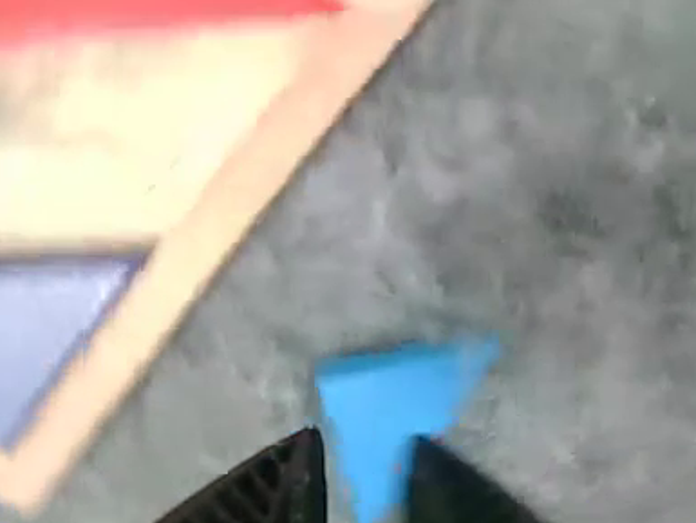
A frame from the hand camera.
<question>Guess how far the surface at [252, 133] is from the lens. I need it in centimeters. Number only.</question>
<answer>13.8</answer>
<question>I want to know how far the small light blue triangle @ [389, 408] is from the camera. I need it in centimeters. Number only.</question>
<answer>14.6</answer>
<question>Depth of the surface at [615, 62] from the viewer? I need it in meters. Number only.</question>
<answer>0.138</answer>
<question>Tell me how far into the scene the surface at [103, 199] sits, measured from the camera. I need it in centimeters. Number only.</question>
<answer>14.9</answer>
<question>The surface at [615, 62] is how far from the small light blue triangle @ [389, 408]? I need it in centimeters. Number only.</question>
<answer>7.1</answer>
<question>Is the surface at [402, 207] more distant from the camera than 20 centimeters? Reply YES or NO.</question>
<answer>NO</answer>
